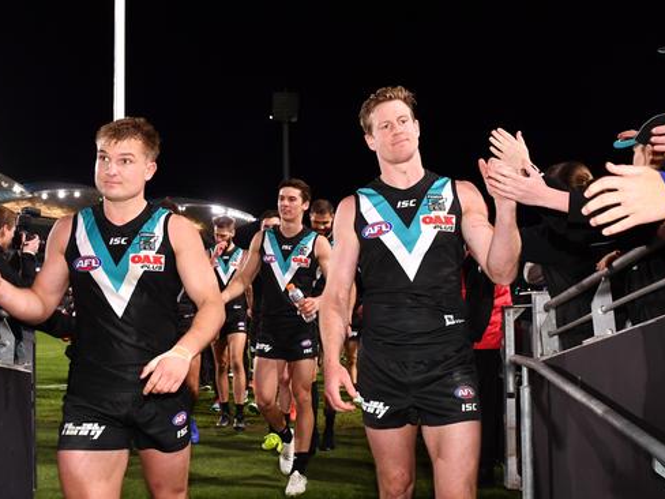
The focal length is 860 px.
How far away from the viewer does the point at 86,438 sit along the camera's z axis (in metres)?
3.76

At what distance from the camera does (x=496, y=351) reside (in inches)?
298

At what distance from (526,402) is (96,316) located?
3037mm

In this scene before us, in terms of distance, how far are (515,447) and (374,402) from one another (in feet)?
10.8

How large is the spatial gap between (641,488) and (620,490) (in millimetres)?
303

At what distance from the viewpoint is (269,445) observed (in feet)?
28.6

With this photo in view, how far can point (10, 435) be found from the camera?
18.3 feet

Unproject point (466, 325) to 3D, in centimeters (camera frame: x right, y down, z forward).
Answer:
(66, 37, 429)

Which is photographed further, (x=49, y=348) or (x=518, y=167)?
(x=49, y=348)

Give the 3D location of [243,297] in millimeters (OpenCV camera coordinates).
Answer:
(-1151, 624, 11068)

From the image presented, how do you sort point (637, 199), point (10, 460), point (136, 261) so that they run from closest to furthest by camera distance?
point (637, 199) → point (136, 261) → point (10, 460)

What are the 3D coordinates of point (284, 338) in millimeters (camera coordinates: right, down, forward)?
(-443, 816, 7863)

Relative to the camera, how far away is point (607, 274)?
13.0ft

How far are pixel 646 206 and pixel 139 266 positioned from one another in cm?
258

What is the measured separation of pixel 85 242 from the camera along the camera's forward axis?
4044 millimetres

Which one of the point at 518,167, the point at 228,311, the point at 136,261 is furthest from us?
the point at 228,311

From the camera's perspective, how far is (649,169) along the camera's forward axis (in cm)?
202

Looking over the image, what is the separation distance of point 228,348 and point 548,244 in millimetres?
7301

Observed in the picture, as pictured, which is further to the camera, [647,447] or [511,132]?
[511,132]

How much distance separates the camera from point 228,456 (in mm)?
8539

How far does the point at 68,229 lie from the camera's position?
4.13 meters

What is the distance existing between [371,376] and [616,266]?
1250mm

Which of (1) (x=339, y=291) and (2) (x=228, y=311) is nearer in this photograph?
(1) (x=339, y=291)
